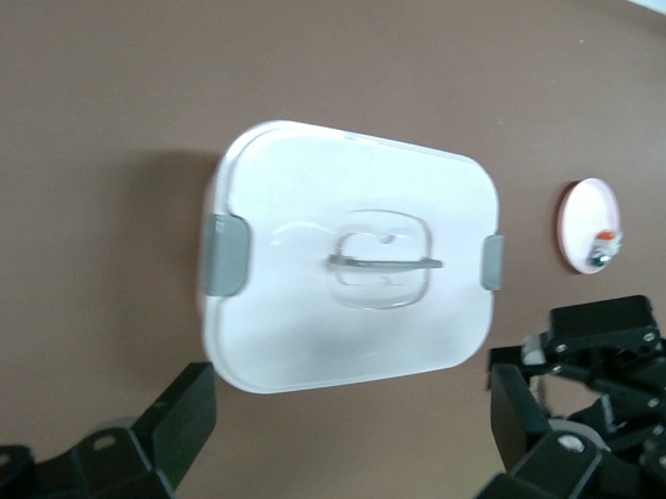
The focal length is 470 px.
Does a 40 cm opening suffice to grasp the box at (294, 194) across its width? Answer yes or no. yes
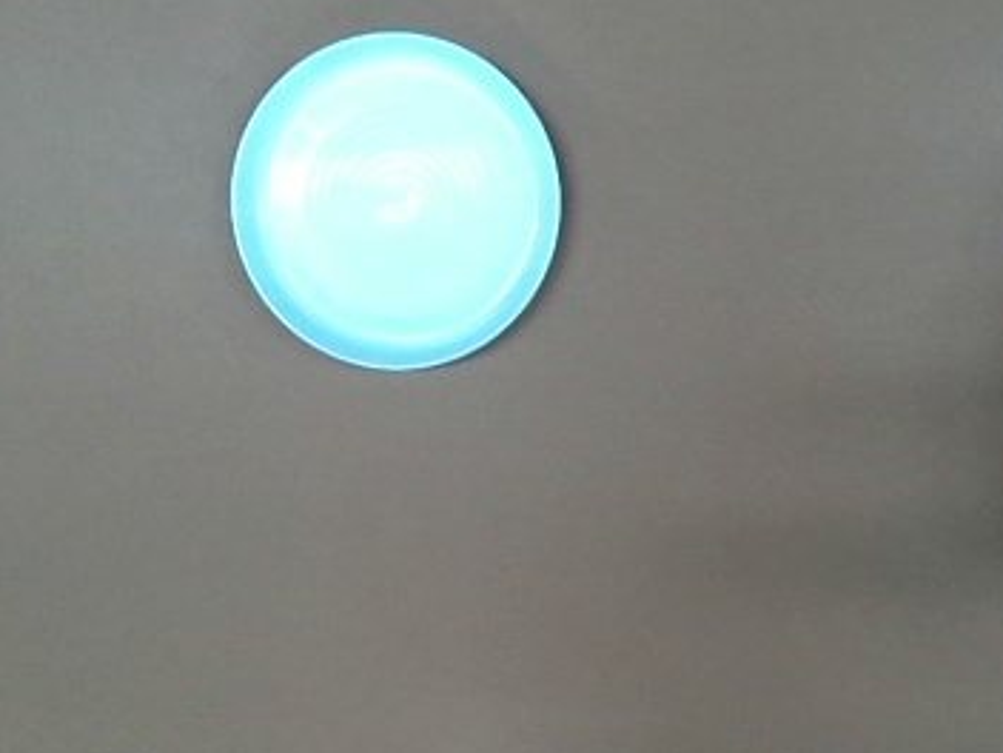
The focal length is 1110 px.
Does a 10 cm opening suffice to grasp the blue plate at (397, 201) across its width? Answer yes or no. no
